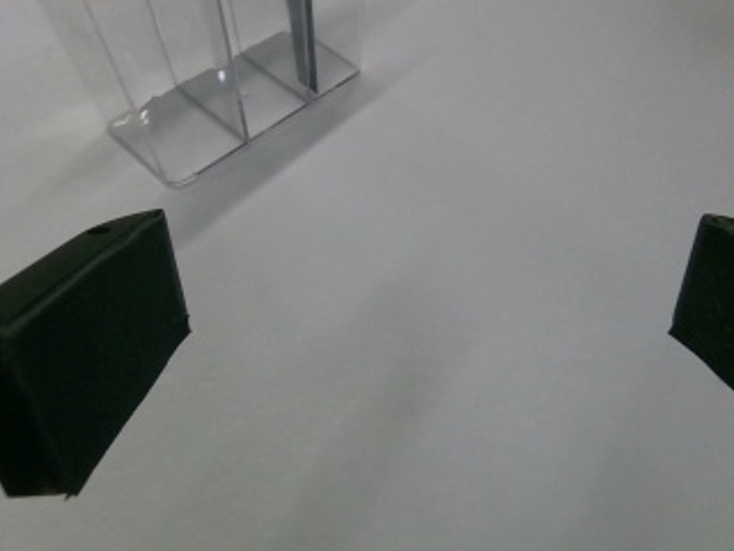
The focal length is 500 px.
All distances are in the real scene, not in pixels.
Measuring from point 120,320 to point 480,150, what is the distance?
0.22m

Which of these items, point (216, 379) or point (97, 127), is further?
point (97, 127)

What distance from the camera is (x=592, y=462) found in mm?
177

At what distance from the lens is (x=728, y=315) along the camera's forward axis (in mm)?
76

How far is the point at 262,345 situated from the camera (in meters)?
0.20

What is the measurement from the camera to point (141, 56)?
18.4cm

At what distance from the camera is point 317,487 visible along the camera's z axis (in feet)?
0.56

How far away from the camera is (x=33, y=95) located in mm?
265

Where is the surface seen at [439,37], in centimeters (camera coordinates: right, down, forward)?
(4.6, -14.9, 30.8)

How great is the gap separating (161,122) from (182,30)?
4.0 centimetres

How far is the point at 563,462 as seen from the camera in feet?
0.58

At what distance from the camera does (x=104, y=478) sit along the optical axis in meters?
0.17

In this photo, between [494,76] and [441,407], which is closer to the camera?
[441,407]

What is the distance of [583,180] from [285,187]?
0.495ft

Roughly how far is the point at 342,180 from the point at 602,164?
0.453 feet

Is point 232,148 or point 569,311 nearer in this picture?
point 569,311

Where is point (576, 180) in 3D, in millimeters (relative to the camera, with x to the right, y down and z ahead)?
(109, -49, 250)

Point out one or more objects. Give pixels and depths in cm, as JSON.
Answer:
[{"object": "organizer", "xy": [214, 88], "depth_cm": 21.9}, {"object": "brush handle", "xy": [303, 40], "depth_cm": 23.4}]
